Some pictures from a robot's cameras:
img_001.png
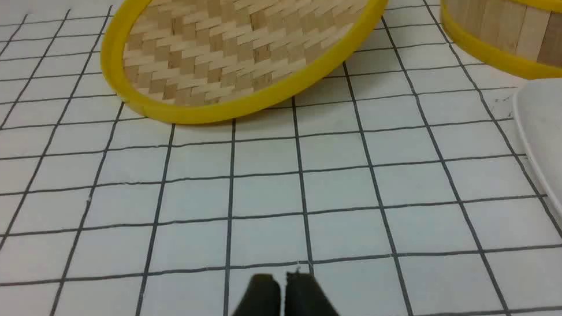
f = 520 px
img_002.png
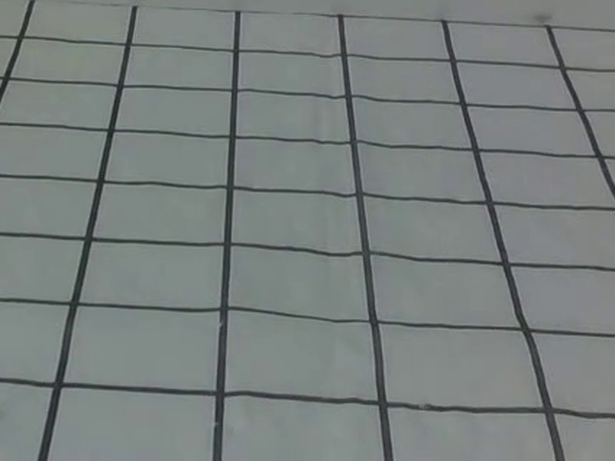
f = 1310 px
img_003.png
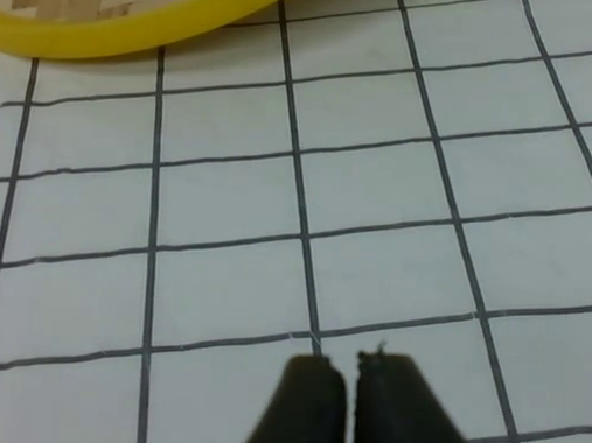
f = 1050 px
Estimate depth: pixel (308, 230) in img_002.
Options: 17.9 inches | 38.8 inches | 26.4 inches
17.9 inches

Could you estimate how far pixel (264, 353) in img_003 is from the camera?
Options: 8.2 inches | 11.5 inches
11.5 inches

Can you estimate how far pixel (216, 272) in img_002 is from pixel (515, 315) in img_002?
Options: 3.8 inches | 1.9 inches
3.8 inches

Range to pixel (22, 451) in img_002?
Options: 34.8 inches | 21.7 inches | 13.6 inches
13.6 inches

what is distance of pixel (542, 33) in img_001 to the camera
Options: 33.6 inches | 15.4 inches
15.4 inches

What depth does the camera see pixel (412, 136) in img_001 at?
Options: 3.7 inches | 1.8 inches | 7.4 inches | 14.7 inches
14.7 inches

